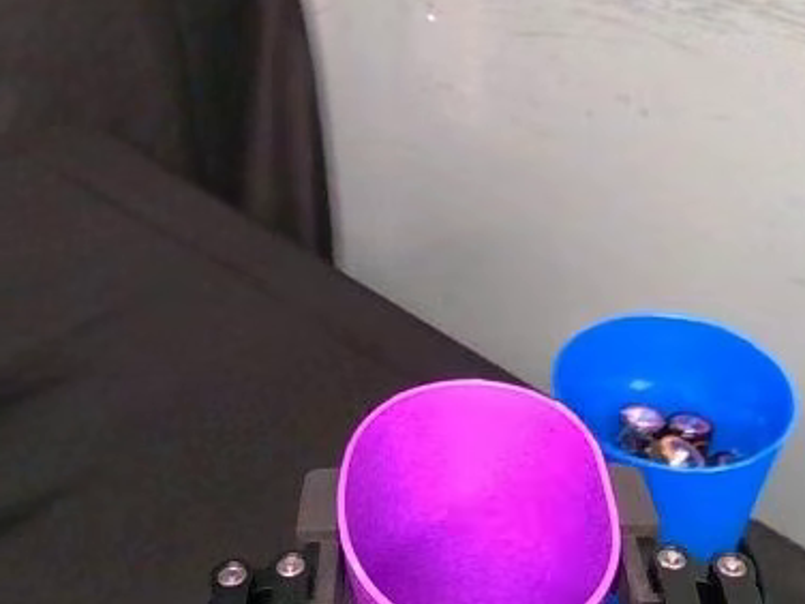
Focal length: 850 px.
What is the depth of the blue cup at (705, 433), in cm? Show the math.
Real size ≈ 6.3 cm
Edge pixels: (621, 318), (755, 501)
Size in the image = √((755 - 621)² + (501 - 318)²) = 227 px
Distance from the camera = focal length · real size / size in the image = 850 · 6.3 / 227 = 23.6 cm
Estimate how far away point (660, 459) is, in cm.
23.0
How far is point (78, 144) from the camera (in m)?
0.765
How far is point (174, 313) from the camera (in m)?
0.551
